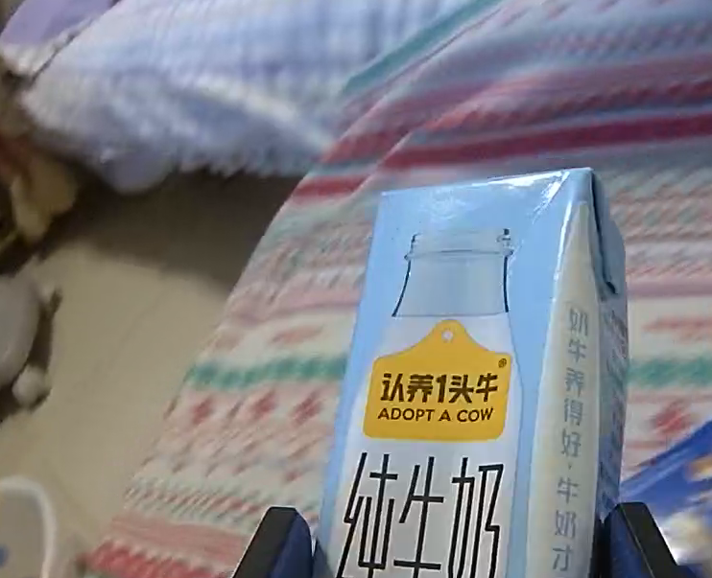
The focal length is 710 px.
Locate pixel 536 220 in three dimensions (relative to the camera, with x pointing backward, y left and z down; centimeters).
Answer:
(-10.3, -2.7, -1.0)

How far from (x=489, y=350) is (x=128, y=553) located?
0.956ft

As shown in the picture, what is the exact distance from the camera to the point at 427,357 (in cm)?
10.3

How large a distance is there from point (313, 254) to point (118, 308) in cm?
96.6

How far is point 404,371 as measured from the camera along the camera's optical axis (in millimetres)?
104

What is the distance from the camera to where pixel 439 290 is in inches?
4.21

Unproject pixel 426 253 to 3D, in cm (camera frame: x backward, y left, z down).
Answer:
(-11.1, -1.1, -0.6)

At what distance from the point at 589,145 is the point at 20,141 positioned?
1435 mm

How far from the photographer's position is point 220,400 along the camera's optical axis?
14.88 inches

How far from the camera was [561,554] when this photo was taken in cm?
8.4

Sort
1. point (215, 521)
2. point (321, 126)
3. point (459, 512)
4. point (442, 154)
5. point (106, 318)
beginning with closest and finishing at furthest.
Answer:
point (459, 512) → point (215, 521) → point (442, 154) → point (321, 126) → point (106, 318)

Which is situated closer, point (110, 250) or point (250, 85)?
point (250, 85)

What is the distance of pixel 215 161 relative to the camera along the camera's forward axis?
2.756 ft

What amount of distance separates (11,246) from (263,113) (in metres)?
1.26

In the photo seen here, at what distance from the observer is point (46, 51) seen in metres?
1.22

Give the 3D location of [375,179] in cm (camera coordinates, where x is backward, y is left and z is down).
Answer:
(-44.3, -1.1, -6.8)

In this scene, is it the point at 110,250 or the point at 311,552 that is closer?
the point at 311,552

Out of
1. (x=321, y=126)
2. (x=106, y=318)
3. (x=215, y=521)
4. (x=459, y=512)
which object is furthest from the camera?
(x=106, y=318)

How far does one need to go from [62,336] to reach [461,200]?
134.5cm

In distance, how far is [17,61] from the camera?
1244 millimetres

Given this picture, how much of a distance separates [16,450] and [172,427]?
0.91 meters

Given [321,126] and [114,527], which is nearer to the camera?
[114,527]

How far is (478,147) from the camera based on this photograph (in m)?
0.40
